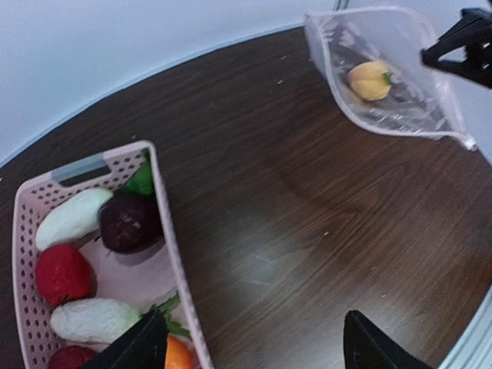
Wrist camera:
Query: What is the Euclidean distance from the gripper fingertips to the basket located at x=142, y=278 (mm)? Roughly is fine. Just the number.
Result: 247
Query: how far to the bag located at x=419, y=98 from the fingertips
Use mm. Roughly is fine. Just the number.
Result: 243
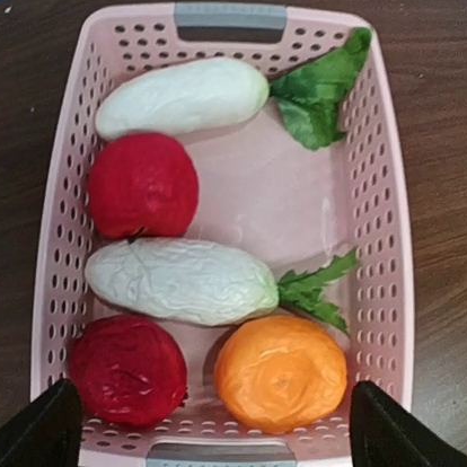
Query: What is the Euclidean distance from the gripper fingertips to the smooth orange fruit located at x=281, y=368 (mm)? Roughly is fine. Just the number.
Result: 123
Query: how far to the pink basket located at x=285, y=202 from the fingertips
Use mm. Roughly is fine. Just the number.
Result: 209
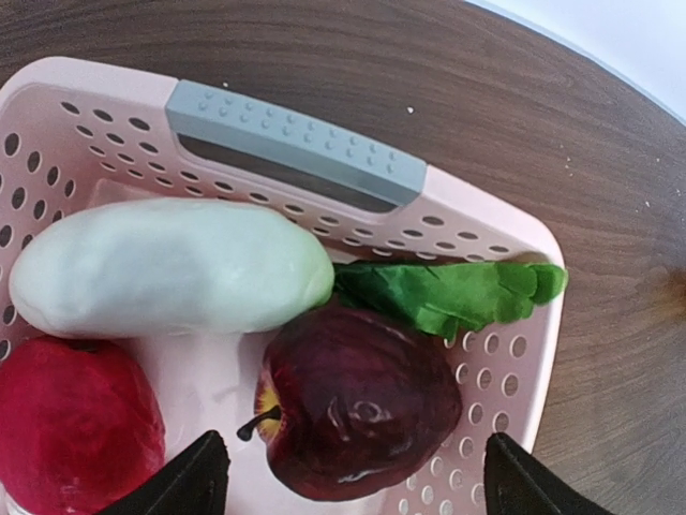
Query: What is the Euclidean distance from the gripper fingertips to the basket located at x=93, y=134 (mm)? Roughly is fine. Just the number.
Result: 141
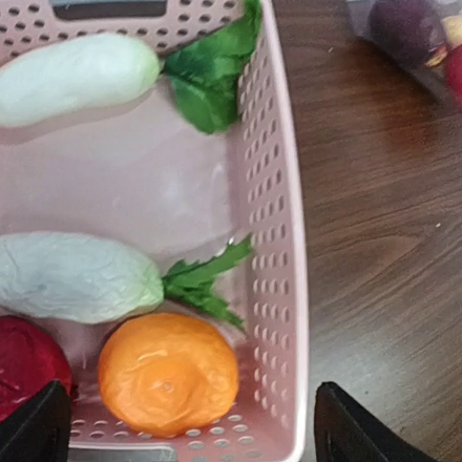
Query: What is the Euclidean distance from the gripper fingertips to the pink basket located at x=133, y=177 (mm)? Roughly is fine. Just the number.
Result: 180
